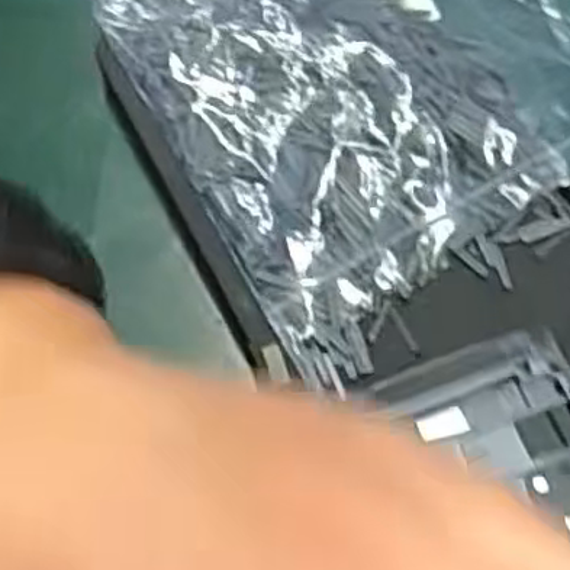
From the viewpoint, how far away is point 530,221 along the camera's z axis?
367mm

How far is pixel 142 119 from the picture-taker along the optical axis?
399 millimetres

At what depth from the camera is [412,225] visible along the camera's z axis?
14.27 inches

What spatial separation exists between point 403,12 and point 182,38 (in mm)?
107

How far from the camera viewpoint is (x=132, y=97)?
40.2 cm

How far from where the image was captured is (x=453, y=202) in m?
0.36

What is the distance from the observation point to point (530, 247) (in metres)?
0.37

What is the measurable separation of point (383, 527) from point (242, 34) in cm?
31.1

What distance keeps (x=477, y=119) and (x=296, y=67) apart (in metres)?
0.08

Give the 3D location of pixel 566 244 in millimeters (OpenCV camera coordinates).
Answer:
(115, -17, 365)

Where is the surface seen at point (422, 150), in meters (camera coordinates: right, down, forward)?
(0.058, -0.057, 0.370)

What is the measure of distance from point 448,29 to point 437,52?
0.02 m

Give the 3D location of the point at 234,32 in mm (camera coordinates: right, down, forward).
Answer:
(-23, -115, 397)

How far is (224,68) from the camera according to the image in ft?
1.28

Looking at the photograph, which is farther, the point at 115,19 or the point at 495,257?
the point at 115,19

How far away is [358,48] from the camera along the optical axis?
385 millimetres

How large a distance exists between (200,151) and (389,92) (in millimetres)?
86

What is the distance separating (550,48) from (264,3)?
0.13 m

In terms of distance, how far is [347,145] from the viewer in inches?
14.55

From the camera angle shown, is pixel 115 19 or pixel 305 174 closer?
pixel 305 174

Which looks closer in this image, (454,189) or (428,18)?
(454,189)
